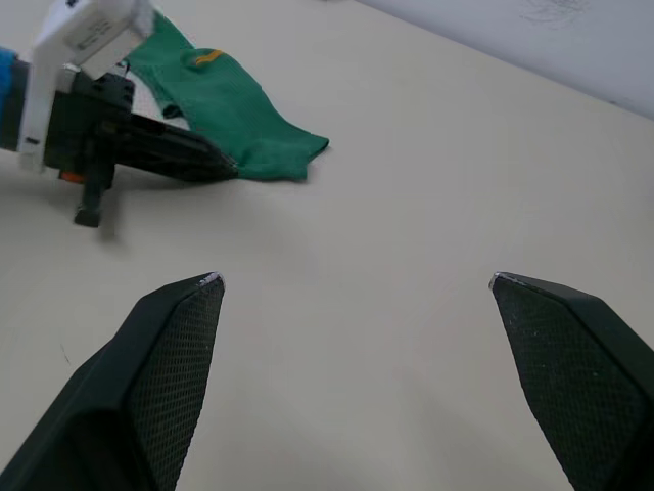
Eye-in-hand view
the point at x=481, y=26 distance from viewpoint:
50.6 centimeters
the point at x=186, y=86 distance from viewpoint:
33.1 centimeters
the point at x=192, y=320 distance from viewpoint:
7.9 centimeters
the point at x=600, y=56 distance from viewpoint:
46.8 centimeters
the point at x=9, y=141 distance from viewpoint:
20.2 centimeters
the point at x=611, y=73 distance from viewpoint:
47.4 centimeters
